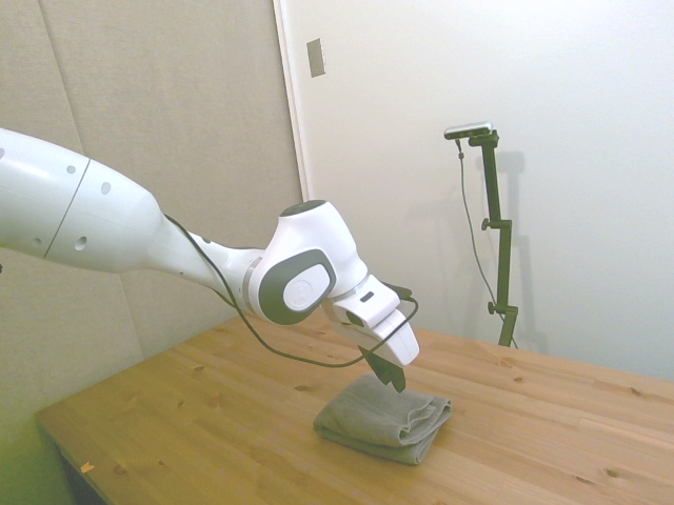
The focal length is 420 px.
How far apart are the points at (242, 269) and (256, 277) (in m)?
0.050
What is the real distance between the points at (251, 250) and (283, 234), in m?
0.086
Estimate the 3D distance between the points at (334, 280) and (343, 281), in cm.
3.1
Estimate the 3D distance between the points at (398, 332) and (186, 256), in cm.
30.1
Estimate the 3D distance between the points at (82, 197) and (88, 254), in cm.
5.5
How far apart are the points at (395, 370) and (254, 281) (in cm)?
28.4
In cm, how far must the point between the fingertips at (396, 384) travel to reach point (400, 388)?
2.0
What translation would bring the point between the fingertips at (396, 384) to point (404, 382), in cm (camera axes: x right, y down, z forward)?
1.1, -0.9, -1.8
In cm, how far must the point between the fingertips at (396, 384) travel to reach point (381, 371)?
3.4
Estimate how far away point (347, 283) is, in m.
0.579
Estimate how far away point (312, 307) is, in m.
0.528
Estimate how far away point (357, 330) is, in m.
0.641
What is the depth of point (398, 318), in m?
0.569
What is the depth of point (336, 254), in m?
0.561
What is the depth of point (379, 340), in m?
0.592
